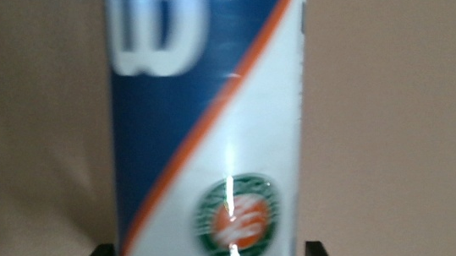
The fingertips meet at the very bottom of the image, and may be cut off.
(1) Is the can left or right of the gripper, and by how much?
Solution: 0.5 centimetres to the right
